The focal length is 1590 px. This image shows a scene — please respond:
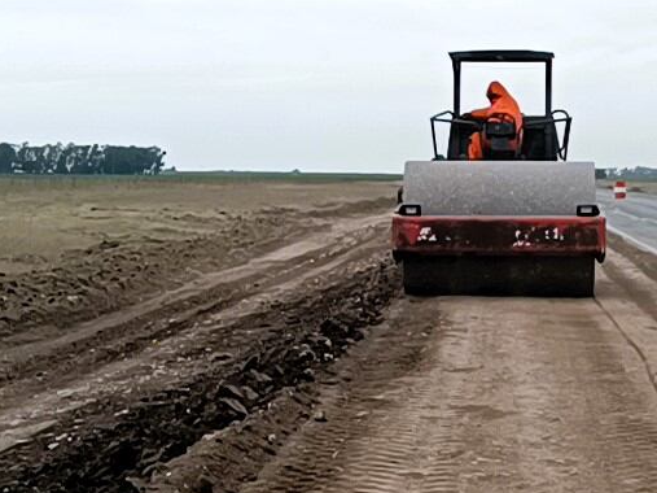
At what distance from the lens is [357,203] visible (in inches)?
2473

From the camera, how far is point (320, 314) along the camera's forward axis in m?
16.6

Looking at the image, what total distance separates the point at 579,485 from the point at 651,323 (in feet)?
27.6

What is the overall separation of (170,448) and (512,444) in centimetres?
190

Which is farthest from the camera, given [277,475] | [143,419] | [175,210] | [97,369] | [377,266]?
[175,210]

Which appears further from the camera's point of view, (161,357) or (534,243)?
(534,243)

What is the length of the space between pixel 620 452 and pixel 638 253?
2024cm

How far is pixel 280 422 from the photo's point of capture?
375 inches

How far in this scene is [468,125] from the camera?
2181 centimetres

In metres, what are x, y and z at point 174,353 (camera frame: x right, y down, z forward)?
(-1.29, 0.90, 13.55)

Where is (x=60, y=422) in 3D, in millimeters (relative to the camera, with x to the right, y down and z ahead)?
(-1653, 1086, 10018)

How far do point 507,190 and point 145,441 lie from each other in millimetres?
10190

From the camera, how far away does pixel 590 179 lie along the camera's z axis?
18780 millimetres

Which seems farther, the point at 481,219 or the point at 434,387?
the point at 481,219

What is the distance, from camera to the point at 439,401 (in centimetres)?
1042

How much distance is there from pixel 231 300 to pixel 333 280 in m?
3.20

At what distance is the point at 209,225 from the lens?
130ft

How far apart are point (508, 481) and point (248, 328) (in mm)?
7943

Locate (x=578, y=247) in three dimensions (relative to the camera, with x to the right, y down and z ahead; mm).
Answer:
(2954, 9, 18619)

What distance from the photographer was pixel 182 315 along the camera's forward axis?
16.8m

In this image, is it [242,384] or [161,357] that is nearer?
[242,384]

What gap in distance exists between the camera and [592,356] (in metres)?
12.9

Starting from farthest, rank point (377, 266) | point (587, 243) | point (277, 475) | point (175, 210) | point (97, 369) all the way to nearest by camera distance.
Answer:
point (175, 210)
point (377, 266)
point (587, 243)
point (97, 369)
point (277, 475)
